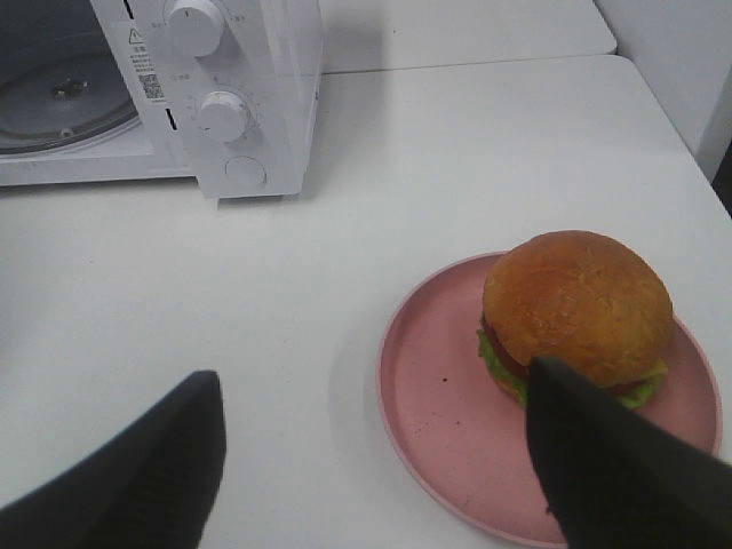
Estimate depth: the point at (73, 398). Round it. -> around 41 centimeters
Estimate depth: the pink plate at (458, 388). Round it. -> around 39 centimeters
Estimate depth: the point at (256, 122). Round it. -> around 46 centimeters
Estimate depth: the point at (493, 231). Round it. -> around 49 centimeters
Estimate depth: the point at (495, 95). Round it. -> around 63 centimeters
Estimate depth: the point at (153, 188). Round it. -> around 57 centimeters
